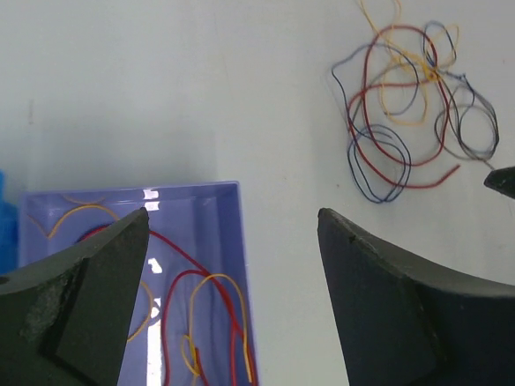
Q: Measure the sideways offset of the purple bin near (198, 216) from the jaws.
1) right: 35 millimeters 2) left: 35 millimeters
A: 2)
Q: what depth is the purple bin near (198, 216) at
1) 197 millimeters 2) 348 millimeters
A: 2)
